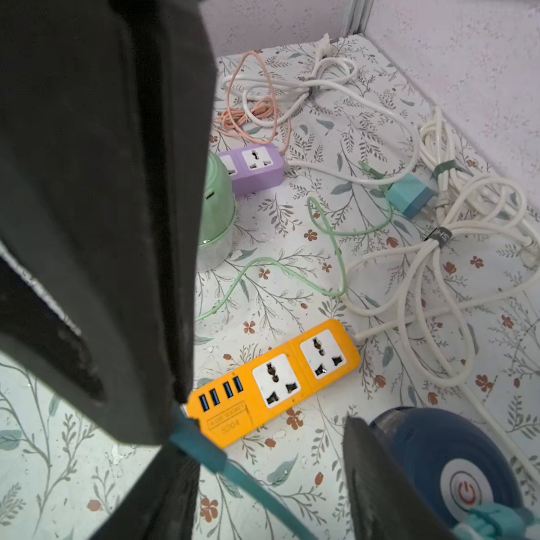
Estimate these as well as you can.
Prompt: Tell me if the tool tip is pointed at the flat orange plastic power strip at pixel (x=273, y=379) with no more than 2 inches of miss.
Response: no

